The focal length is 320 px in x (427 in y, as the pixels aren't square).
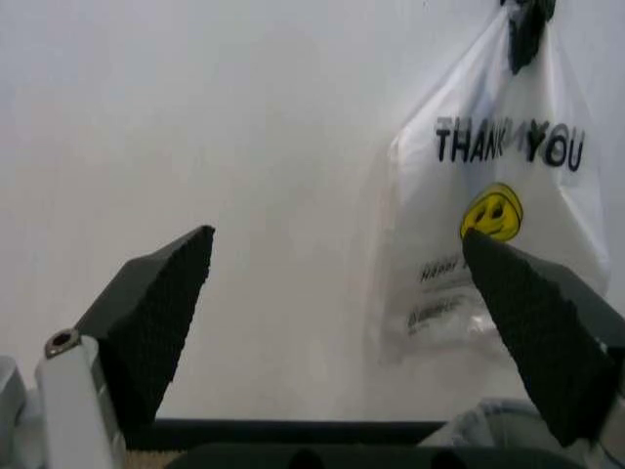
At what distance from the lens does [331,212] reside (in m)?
0.45

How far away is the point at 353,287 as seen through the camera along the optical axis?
48.6 centimetres

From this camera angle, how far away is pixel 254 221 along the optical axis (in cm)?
44.4

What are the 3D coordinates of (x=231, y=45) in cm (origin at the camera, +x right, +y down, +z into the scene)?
(-9.4, -17.2, 38.0)

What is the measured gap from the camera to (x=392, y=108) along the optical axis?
0.41m

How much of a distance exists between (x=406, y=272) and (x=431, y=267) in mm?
41

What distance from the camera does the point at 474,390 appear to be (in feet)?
1.86

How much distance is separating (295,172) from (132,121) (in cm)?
21.1

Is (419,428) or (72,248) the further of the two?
(419,428)

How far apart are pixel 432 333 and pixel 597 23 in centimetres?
37.8

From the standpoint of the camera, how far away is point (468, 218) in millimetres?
439

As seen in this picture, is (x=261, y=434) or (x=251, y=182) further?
(x=261, y=434)

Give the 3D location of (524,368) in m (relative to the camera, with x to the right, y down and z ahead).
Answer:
(0.062, 0.029, 0.091)

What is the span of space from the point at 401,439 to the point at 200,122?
527 mm

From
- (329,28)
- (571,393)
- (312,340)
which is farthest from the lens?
(312,340)

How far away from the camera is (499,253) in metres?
0.10

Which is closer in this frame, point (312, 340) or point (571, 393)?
point (571, 393)

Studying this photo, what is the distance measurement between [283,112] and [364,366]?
335 mm

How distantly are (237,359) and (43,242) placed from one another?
0.30 metres

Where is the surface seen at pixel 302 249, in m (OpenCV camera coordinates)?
(-0.012, 0.015, 0.461)

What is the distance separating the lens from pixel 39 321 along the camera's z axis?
1.522 ft

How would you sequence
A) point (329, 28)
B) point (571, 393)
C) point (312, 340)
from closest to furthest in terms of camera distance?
1. point (571, 393)
2. point (329, 28)
3. point (312, 340)

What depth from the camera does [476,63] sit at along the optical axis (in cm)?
38.1
